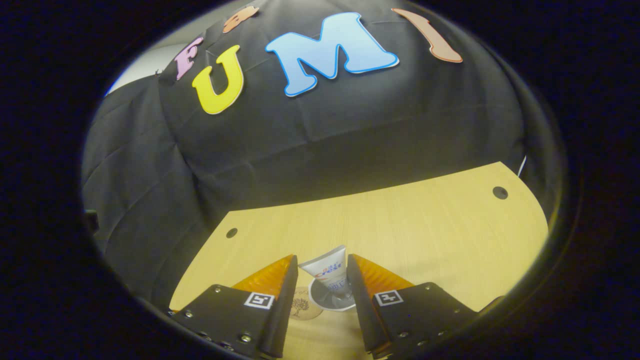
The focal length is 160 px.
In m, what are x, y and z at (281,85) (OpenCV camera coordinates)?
(-0.107, -0.398, 0.409)

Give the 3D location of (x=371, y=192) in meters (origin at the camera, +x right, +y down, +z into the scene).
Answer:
(0.167, -0.012, 0.470)

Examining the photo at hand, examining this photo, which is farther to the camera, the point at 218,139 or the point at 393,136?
the point at 218,139

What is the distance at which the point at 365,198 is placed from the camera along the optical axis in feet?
1.49

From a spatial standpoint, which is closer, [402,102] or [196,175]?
[402,102]

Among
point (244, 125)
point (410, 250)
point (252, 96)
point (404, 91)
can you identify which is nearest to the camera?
point (410, 250)

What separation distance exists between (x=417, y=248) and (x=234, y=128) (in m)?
0.73

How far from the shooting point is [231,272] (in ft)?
1.09

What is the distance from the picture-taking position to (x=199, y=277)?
1.077ft

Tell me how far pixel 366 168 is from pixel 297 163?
0.24 m

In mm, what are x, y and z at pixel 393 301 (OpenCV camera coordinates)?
(39, 61, 60)

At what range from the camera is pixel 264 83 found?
414mm

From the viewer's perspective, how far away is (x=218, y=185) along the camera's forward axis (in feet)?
2.57

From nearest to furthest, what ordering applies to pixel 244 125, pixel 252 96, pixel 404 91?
1. pixel 404 91
2. pixel 252 96
3. pixel 244 125

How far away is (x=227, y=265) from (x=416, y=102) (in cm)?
70.9

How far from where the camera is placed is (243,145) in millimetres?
592

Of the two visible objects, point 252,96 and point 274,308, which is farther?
point 252,96

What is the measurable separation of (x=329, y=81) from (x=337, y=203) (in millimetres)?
409

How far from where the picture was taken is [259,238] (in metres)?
0.43

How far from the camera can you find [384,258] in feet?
0.89

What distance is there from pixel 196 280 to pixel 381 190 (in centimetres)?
63.1

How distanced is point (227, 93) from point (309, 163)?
1.504ft

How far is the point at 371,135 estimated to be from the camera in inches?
16.64
